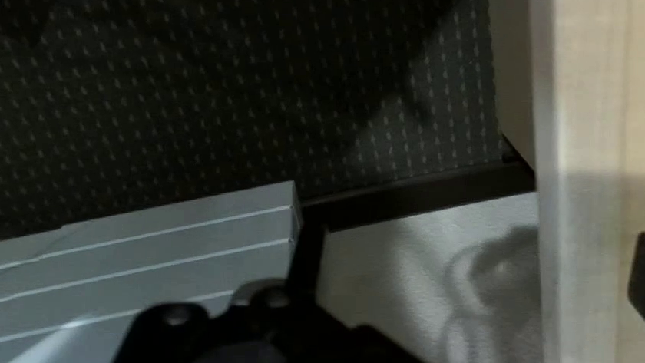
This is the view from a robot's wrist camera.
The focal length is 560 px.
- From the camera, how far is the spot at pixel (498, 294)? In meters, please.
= 0.703
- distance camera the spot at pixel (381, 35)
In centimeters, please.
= 86.1
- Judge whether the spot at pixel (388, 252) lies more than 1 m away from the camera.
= No
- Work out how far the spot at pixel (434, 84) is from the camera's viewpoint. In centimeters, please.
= 89.7
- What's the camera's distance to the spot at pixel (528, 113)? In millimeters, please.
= 683
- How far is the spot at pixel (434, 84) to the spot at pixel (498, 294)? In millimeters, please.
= 361
